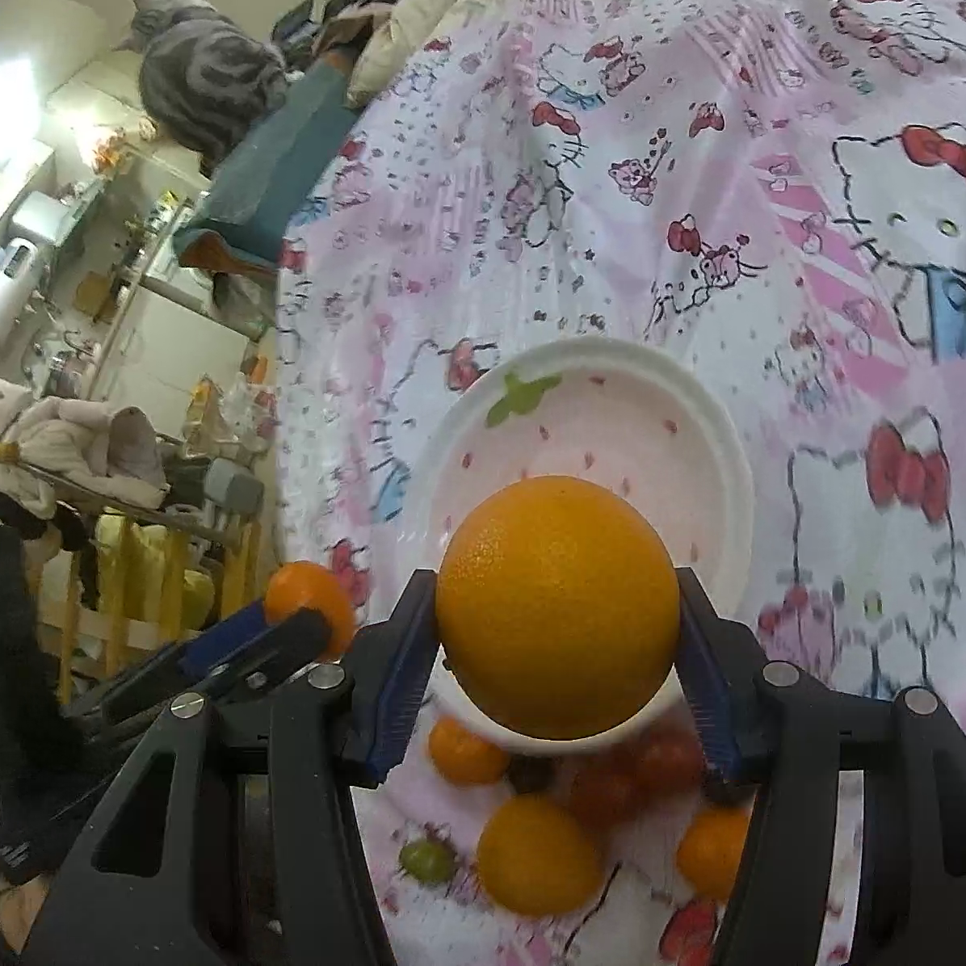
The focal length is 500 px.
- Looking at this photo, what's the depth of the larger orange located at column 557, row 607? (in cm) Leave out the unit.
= 9.2
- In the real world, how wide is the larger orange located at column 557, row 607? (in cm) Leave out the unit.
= 5.2
